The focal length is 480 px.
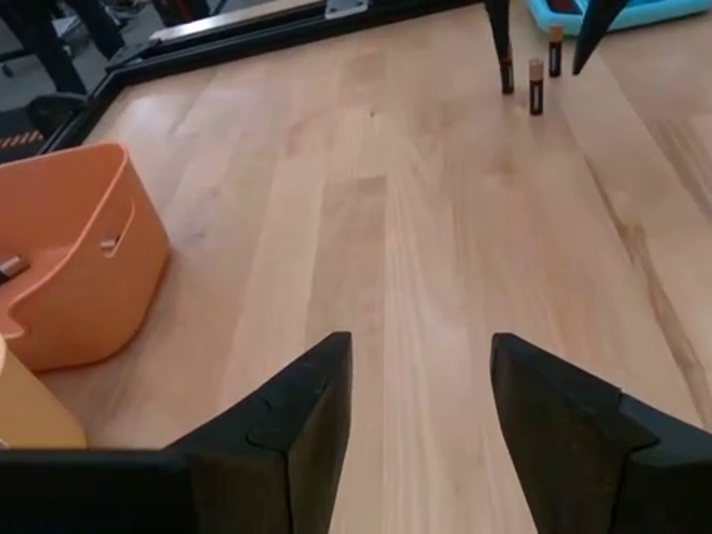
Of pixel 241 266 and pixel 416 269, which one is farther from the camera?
pixel 241 266

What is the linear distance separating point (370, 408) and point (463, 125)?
24.6 cm

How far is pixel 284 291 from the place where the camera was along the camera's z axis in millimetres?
312

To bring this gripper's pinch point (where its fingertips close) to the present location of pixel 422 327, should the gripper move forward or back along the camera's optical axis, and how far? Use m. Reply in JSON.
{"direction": "forward", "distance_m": 0.156}

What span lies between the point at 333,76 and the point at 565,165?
0.912 feet

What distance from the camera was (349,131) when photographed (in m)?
0.421

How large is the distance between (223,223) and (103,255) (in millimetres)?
104

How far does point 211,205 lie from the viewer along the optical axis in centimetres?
40.0

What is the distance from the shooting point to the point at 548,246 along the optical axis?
277 mm

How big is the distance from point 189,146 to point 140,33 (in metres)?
3.892

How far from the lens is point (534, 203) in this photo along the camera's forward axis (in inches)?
11.92

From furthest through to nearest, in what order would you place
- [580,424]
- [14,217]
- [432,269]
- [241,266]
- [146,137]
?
1. [146,137]
2. [14,217]
3. [241,266]
4. [432,269]
5. [580,424]

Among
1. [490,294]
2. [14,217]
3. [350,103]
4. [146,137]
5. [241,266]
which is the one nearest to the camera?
[490,294]

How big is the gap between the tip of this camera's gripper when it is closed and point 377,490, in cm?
13.1

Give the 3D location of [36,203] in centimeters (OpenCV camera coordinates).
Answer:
(-23.9, -4.7, 37.3)

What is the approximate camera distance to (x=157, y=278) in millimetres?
344

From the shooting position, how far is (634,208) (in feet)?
0.913

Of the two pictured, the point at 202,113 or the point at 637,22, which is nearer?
the point at 637,22

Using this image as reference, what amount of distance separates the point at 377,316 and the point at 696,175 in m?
0.214

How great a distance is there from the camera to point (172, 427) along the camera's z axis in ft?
0.870

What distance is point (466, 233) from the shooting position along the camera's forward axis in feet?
0.990

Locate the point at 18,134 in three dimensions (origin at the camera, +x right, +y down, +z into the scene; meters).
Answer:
(-1.983, -0.782, 2.939)

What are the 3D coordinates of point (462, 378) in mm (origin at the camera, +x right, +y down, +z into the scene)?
(53, 56, 237)

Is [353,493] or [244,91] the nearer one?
[353,493]

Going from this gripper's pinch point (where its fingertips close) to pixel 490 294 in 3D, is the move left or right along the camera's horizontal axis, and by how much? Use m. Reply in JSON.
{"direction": "right", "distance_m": 0.059}

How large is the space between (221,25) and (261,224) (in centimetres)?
42.5

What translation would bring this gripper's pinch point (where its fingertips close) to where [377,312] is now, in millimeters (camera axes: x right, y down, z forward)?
(-4, 6, 171)
